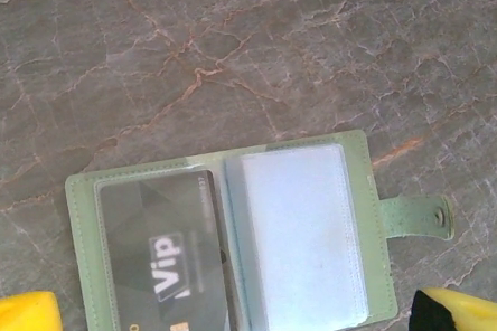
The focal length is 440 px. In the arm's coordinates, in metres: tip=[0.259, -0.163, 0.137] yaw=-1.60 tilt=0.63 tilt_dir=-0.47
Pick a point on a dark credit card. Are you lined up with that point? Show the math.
Dark credit card: at (167, 271)
Where the gripper would land if lowered straight down: (160, 252)
Error right in the image: about 0.003 m
Error up in the image: about -0.009 m
Image right, in the arm's axes = (cos(yaw), sin(yaw)) = (cos(-1.60), sin(-1.60)) = (-0.029, -1.000)
Image up, in the arm's axes = (-sin(yaw), cos(yaw)) = (1.000, -0.029)
Move = error right * image right + error up * image up = 0.003 * (-0.029, -1.000) + (-0.009) * (1.000, -0.029) = (-0.009, -0.003) m
New position = tip + move = (0.259, -0.163) + (-0.009, -0.003) = (0.250, -0.166) m
Length of the move = sqrt((-0.009)^2 + (-0.003)^2) = 0.009 m
Lined up (within 0.02 m)? 0.009 < 0.02, so yes
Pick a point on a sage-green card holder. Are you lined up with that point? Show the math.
Sage-green card holder: at (367, 215)
Where the gripper would land if lowered straight down: (160, 252)
Error right in the image: about 0.113 m
Error up in the image: about 0.014 m
Image right, in the arm's axes = (cos(yaw), sin(yaw)) = (cos(-1.60), sin(-1.60)) = (-0.029, -1.000)
Image up, in the arm's axes = (-sin(yaw), cos(yaw)) = (1.000, -0.029)
Move = error right * image right + error up * image up = 0.113 * (-0.029, -1.000) + 0.014 * (1.000, -0.029) = (0.011, -0.113) m
New position = tip + move = (0.259, -0.163) + (0.011, -0.113) = (0.270, -0.276) m
Length of the move = sqrt(0.011^2 + (-0.113)^2) = 0.114 m
Lined up (within 0.02 m)? 0.114 >= 0.02, so no
